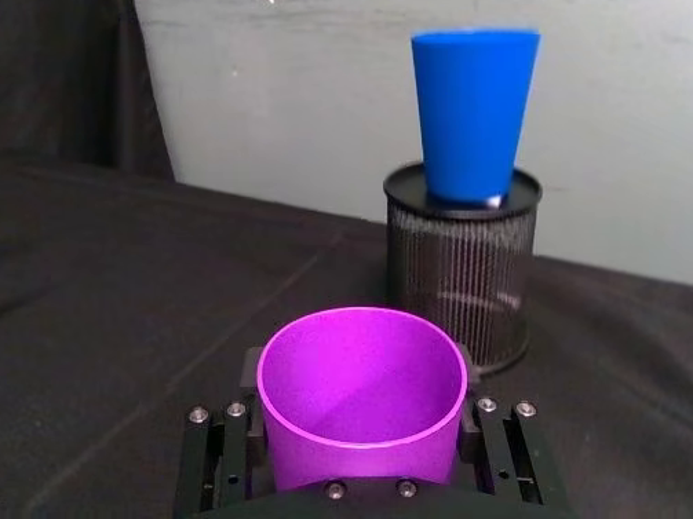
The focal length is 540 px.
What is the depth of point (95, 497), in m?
0.23
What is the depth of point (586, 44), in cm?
58.8
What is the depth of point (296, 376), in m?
0.16
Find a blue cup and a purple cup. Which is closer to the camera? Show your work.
Blue cup: pixel (473, 72), depth ≈ 25.0 cm
Purple cup: pixel (360, 384), depth ≈ 16.3 cm
Depths: 16.3 < 25.0
Answer: purple cup
